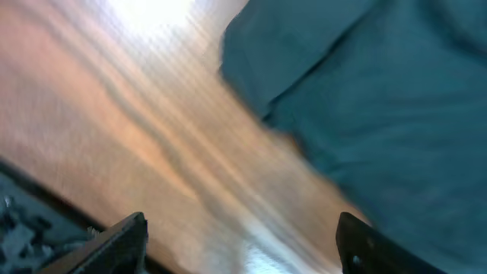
<question>How far should the hand move laterally to line up with the garment at <358, 72>, in cm? Roughly is fine. Number only. Positive means right.</question>
<answer>+13</answer>
<question>Find the depth of the garment at <358, 72>. (in cm) Roughly is fine. Number only.</question>
<answer>27</answer>
<question>Please report the up or down distance, in the wrist camera image, between the gripper's pointing line and the garment at <358, 72>. (in cm) Roughly is fine. Number only. Count up as positive.</question>
<answer>+2</answer>
